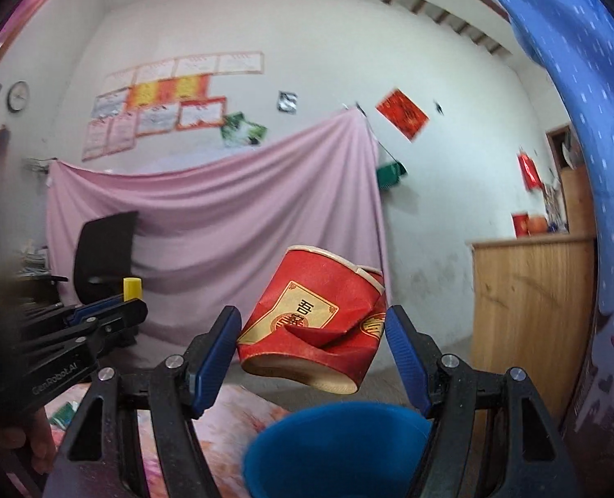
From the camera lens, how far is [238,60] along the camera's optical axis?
3.957 feet

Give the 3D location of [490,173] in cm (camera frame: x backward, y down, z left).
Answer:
(-162.4, -62.7, -152.5)

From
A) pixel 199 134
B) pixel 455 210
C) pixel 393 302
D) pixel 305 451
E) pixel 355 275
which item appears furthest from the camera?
pixel 455 210

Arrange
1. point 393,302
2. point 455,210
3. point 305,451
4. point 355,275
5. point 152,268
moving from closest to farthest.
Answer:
point 355,275
point 305,451
point 152,268
point 393,302
point 455,210

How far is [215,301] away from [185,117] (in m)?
1.00

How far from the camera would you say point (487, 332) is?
57.2 cm

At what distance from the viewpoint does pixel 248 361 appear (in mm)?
100

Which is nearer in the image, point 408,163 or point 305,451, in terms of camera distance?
point 305,451

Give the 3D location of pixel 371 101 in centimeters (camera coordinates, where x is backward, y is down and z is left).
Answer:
(-138.9, -95.7, -41.4)

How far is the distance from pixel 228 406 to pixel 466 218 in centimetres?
178.4

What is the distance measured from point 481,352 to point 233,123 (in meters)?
1.49

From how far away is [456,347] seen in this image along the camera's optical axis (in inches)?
53.97

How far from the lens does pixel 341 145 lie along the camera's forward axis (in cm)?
127.1

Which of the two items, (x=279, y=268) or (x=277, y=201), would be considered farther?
(x=277, y=201)

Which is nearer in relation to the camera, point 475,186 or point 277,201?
point 277,201

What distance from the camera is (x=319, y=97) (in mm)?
1308

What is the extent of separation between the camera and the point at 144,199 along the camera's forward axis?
3.299ft

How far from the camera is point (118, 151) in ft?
3.40

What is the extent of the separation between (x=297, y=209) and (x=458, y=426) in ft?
3.91

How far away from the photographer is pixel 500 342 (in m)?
0.52

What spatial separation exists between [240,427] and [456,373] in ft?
1.15

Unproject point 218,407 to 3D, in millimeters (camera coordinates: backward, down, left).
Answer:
(-329, 256, 143)

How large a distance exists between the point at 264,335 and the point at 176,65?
176.4 centimetres
